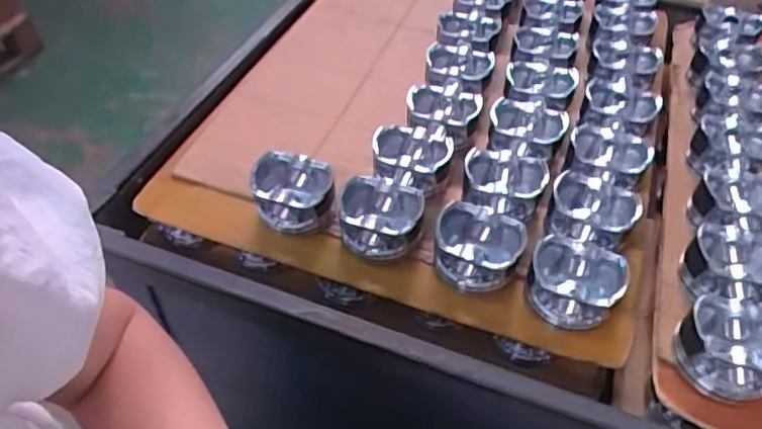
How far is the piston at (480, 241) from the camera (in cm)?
57.3
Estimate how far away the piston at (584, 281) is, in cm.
55.2
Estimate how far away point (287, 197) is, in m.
0.582
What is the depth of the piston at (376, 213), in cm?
59.4
